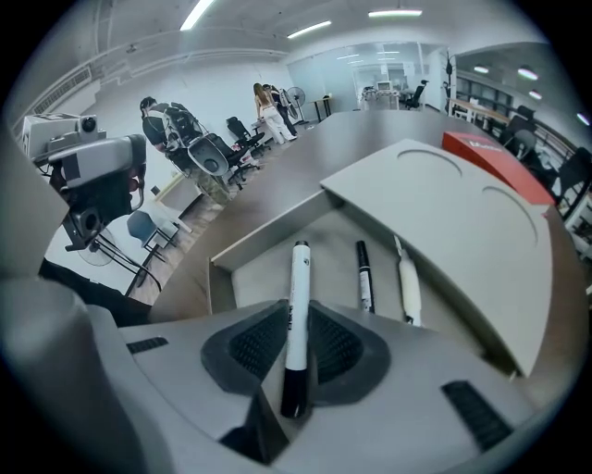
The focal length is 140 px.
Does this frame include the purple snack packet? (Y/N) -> N
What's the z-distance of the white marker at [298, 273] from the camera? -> 12.8 cm
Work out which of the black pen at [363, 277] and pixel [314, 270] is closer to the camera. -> the black pen at [363, 277]
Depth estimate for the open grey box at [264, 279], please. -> 13.9 cm
